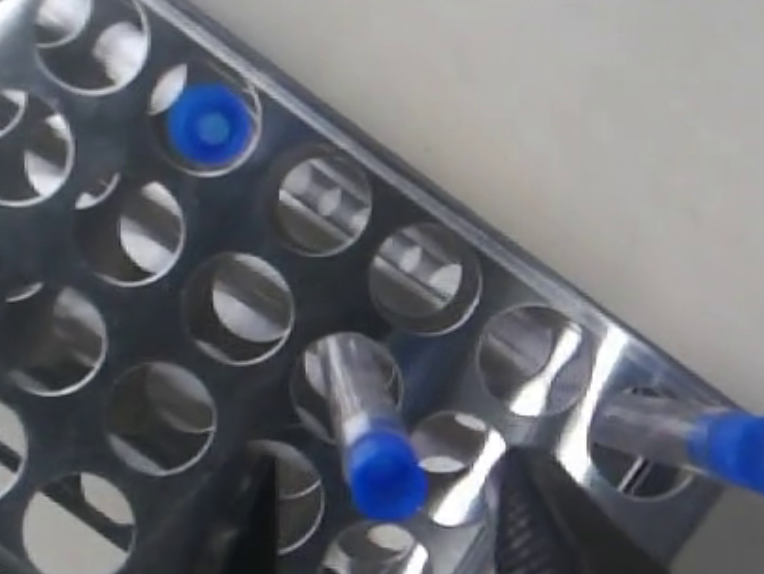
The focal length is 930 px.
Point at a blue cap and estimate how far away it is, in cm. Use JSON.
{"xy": [387, 480], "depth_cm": 14.5}
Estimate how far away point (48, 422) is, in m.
0.18
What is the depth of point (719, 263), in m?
0.26
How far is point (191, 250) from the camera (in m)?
0.18
